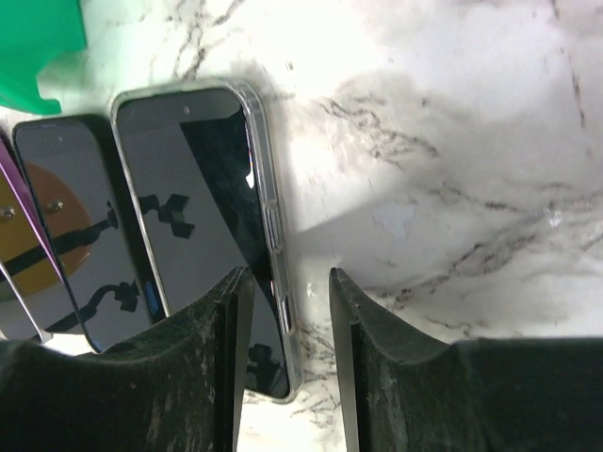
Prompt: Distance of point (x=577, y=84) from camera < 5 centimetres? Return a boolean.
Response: False

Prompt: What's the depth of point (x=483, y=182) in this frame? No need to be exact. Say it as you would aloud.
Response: Twelve centimetres.

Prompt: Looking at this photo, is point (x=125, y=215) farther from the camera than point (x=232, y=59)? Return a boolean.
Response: True

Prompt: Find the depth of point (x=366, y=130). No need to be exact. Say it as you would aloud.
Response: Thirteen centimetres.

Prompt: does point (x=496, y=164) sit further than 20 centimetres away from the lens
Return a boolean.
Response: False

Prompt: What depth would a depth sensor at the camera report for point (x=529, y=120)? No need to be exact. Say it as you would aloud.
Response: Ten centimetres.

